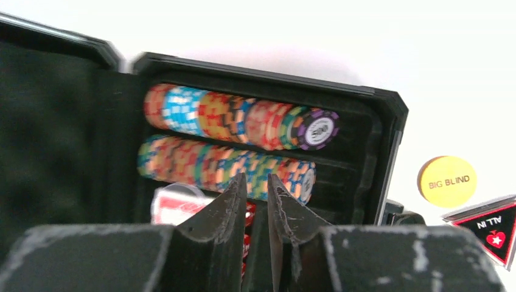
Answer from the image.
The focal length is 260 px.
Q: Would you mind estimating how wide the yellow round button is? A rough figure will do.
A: 0.05 m
